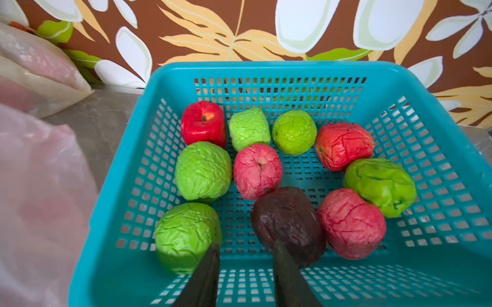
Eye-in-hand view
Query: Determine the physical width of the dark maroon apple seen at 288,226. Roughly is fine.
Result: About 67 mm, judging by the image.
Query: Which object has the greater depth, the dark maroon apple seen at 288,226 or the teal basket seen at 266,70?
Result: The teal basket, by depth.
